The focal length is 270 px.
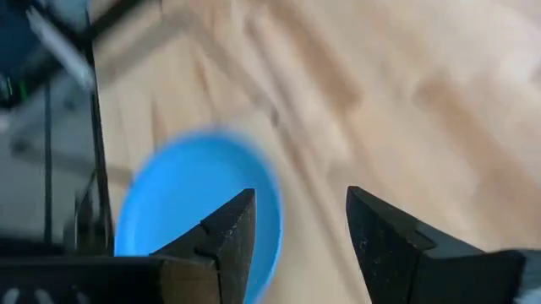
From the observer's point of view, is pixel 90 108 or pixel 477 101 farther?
pixel 90 108

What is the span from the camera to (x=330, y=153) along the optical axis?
0.310 metres

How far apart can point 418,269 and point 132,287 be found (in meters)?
0.057

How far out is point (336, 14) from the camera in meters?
0.363

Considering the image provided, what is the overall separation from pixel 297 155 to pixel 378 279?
24.8 centimetres

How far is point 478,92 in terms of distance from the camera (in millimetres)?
269

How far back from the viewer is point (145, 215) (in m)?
0.337

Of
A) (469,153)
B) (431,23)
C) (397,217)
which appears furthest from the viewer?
(431,23)

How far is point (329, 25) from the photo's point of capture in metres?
0.362

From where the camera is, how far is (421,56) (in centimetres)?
30.2

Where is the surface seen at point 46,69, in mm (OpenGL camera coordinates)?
(-515, 187, -608)

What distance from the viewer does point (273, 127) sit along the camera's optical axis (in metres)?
0.349

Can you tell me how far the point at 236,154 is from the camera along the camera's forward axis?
0.298m

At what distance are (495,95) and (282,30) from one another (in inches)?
10.55

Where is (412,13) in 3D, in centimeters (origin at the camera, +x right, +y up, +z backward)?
(16.0, 16.5, -32.2)

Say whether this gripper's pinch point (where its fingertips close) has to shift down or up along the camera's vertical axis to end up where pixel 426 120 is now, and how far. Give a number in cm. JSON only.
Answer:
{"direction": "up", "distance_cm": 5.2}

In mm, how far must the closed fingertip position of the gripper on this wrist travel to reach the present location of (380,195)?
193

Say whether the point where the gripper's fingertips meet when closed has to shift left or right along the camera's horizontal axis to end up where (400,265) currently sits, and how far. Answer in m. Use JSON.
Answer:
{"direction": "right", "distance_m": 0.020}

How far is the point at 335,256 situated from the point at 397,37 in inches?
10.11

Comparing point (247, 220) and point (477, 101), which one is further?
point (477, 101)

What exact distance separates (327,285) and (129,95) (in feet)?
1.454

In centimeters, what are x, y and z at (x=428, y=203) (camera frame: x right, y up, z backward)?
(14.4, -4.8, -25.8)

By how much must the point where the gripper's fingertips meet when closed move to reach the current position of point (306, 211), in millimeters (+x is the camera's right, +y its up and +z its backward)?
(22, -45, -191)

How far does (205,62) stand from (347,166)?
0.920 ft

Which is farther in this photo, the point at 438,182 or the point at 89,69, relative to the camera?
the point at 89,69

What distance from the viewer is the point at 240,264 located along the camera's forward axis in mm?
79

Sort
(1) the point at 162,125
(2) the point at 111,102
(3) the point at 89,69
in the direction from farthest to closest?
1. (3) the point at 89,69
2. (2) the point at 111,102
3. (1) the point at 162,125
